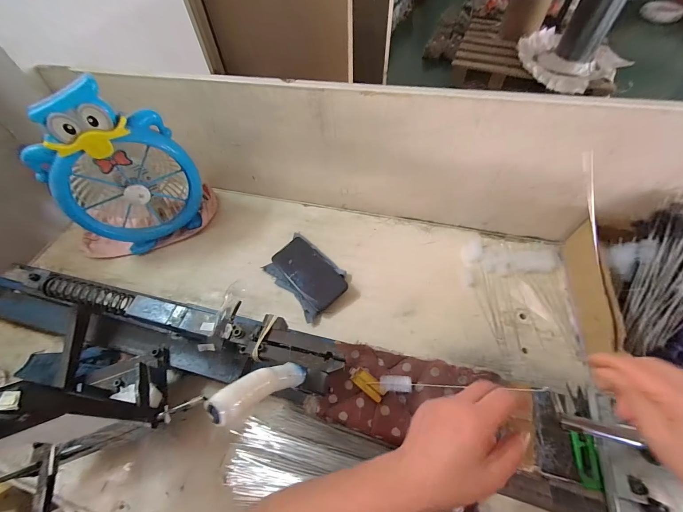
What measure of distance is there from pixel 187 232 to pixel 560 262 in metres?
0.770

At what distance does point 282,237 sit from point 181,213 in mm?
229

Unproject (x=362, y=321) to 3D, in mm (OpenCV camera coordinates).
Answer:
(39, 121, 535)

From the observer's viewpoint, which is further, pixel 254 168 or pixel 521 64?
pixel 521 64

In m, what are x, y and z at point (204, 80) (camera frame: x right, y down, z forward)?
(-0.243, -0.309, 0.511)

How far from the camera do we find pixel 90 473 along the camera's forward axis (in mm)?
431

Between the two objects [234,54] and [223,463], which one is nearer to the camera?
[223,463]

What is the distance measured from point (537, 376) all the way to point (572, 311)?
14.7cm

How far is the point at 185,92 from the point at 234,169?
168 mm

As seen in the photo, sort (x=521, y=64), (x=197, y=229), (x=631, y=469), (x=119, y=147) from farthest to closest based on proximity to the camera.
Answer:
1. (x=521, y=64)
2. (x=197, y=229)
3. (x=119, y=147)
4. (x=631, y=469)

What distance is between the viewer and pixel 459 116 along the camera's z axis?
0.450m

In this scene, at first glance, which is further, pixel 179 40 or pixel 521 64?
pixel 521 64

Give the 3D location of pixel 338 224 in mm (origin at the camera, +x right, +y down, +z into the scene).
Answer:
(-7, -72, 661)

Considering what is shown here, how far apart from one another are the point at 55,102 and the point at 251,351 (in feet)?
1.446

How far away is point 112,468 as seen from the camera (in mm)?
433

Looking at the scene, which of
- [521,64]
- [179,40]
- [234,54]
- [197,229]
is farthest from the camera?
[521,64]

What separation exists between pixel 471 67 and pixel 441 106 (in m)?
2.382

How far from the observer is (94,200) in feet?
1.967

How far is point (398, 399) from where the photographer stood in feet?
1.298

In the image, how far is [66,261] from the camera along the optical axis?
65.2 cm

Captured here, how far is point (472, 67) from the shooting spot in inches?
89.63

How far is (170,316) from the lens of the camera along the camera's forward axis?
0.368 meters

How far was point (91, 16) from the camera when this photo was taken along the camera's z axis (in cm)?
69.5
